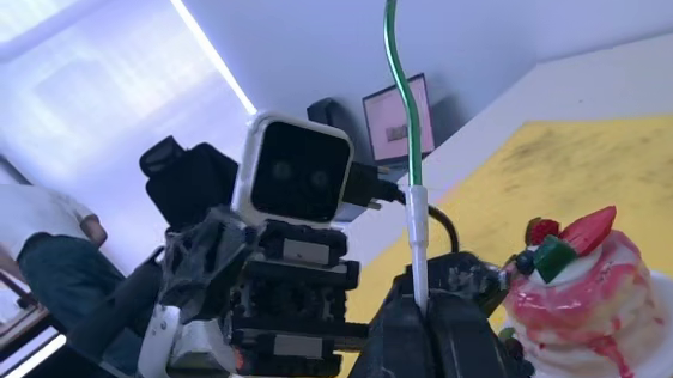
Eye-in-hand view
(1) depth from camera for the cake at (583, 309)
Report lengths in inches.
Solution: 9.7
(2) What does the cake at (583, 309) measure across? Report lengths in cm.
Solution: 8.1
